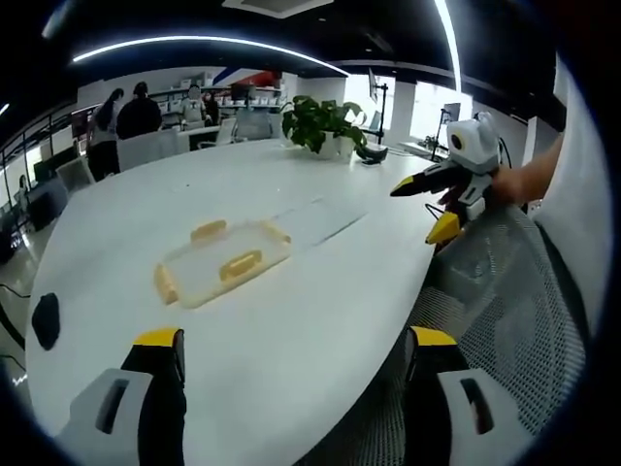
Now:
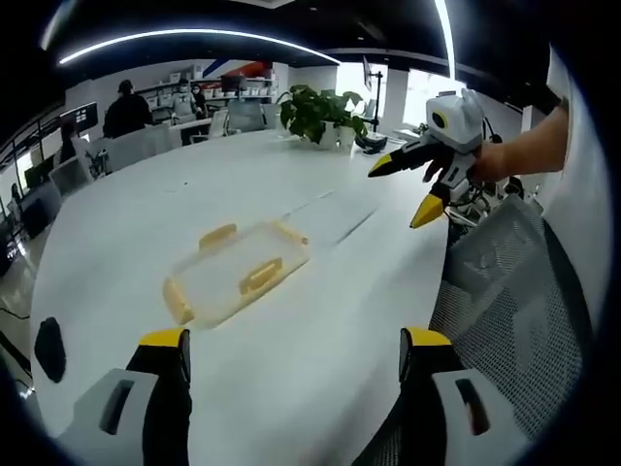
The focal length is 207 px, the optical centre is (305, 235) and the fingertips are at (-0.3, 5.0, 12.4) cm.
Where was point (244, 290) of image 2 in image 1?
[223, 276]
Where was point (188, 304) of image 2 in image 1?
[174, 285]
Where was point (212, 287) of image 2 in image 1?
[198, 274]
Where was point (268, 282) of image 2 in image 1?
[247, 272]
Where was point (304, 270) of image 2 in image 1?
[283, 264]
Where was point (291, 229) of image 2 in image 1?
[277, 228]
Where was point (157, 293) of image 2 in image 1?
[149, 277]
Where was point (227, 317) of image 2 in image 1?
[207, 300]
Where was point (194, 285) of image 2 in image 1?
[182, 271]
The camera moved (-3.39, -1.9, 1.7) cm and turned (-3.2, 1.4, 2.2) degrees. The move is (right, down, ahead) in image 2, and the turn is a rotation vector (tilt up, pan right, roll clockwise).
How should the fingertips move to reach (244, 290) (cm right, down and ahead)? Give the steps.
Same point in image 1: (223, 276)
Lens distortion: too large to triangulate
Estimated depth ≈ 20.5 cm
Right of the camera ≈ -6.4 cm
Down from the camera ≈ 5.8 cm
Offset = (right, down, depth) - fingertips = (-6.4, 5.8, 20.5) - (-0.3, 5.0, 12.4) = (-6.1, 0.8, 8.1) cm
Would the fingertips close on that exact spot? no
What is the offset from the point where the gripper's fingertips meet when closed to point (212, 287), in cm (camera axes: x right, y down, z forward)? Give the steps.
Same point in image 1: (198, 274)
Lens distortion: large, but it mostly cancels out here
With the camera's turn undone = (198, 274) rotated by (3.2, -1.4, -2.2) degrees = (194, 267)
Shift in y = 267 - 287 = -20 px
Pixels from centre = 267 - 235 = 32 px
Depth = (focal length · move down - pixels from centre · move ahead) / shift = (207 · (-1.9) - 32 · 1.7) / (-20) = (-393.3 - 54.4) / (-20) = -447.7 / (-20) = 22.4 cm
Right of the camera ≈ -11.0 cm
Down from the camera ≈ 6.3 cm
Offset = (right, down, depth) - fingertips = (-11.0, 6.3, 22.4) - (-0.3, 5.0, 12.4) = (-10.7, 1.3, 10.0) cm
Would the fingertips close on that exact spot? no
